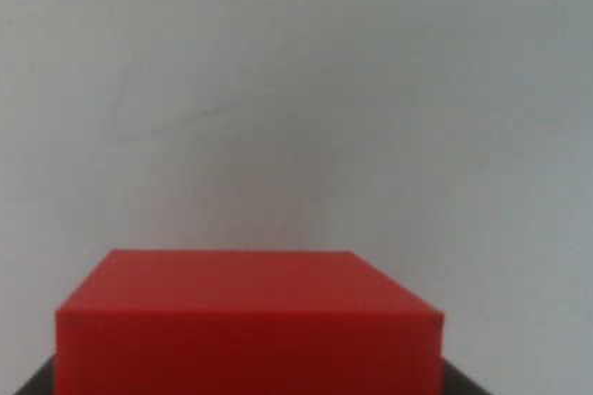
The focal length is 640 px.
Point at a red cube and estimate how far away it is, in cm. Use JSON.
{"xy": [246, 360], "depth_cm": 8.7}
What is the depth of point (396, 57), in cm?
16.1
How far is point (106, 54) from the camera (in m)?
0.155
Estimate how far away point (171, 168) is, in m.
0.159
